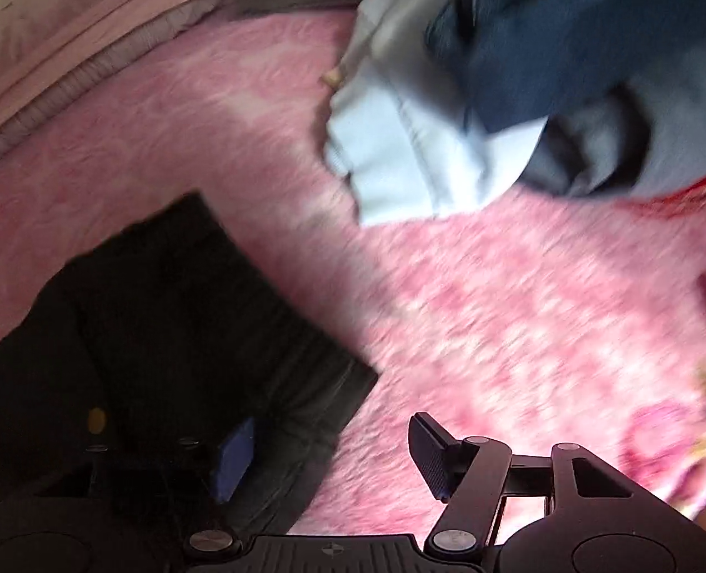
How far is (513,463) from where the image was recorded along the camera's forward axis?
87mm

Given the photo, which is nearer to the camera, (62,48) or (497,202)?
(497,202)

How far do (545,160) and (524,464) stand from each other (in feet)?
0.690

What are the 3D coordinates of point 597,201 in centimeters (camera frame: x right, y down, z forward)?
(17.3, -6.3, 25.5)

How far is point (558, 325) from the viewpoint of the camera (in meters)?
0.213

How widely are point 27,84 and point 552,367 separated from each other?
76.6 cm

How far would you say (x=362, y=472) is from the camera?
0.192 m

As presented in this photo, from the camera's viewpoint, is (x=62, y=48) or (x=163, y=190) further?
(x=62, y=48)

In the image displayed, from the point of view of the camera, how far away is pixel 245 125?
0.406m

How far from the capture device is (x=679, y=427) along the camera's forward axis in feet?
0.572

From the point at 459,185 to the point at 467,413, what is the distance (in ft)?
0.468

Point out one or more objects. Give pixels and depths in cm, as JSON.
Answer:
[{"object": "bedspread", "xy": [500, 315], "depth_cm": 22.3}]

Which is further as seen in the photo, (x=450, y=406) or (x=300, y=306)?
(x=300, y=306)

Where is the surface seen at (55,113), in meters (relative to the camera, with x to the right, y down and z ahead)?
(-0.510, -0.318, 0.547)

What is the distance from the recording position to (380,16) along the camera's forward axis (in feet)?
1.113

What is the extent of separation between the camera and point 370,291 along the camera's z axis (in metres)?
0.251

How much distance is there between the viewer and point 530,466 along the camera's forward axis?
0.084 metres

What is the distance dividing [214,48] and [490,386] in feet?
2.012
